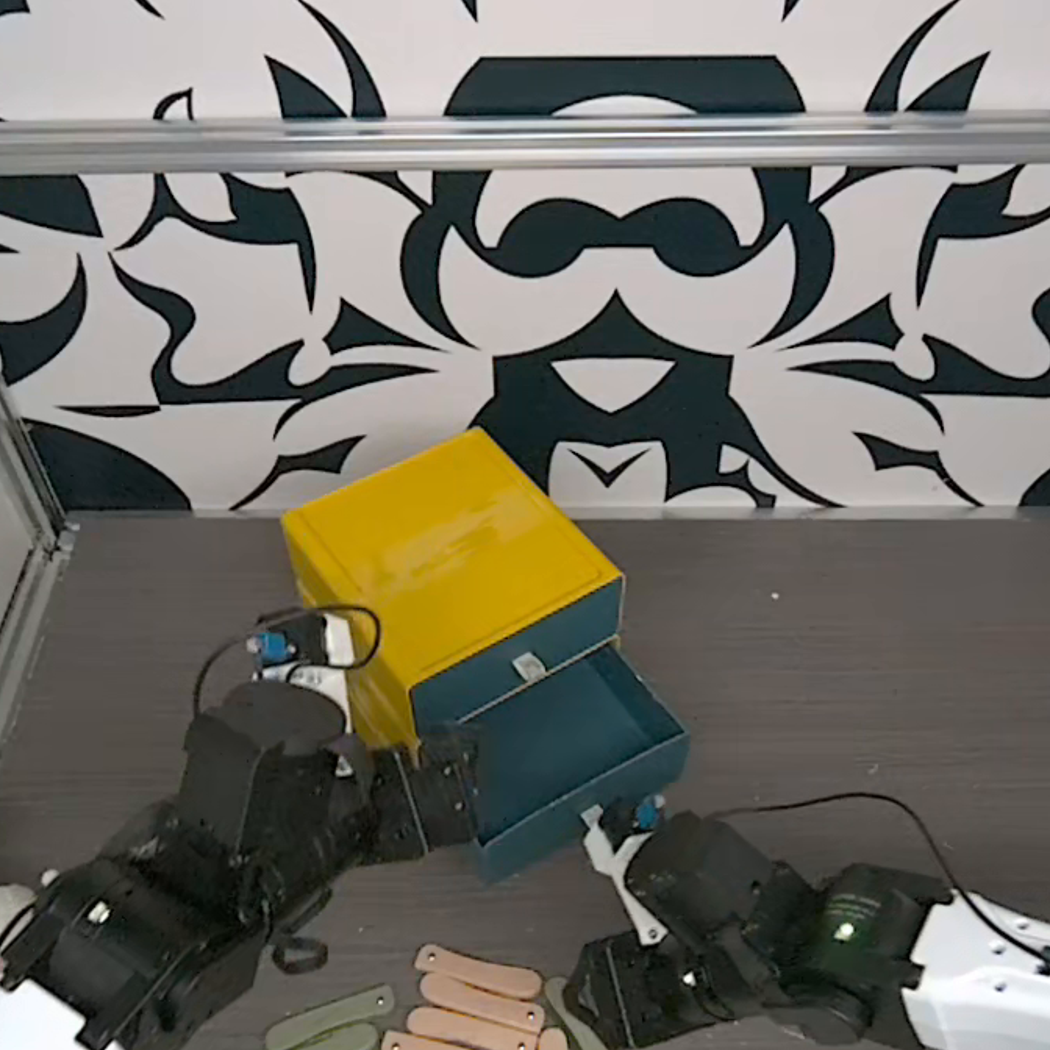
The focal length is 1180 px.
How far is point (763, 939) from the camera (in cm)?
60.8
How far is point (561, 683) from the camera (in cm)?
91.7
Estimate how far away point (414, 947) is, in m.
0.925
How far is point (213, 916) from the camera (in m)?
0.533
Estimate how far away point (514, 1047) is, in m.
0.878
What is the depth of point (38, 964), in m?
0.488
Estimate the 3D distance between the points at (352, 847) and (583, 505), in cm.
69.8
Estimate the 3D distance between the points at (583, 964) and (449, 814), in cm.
15.7
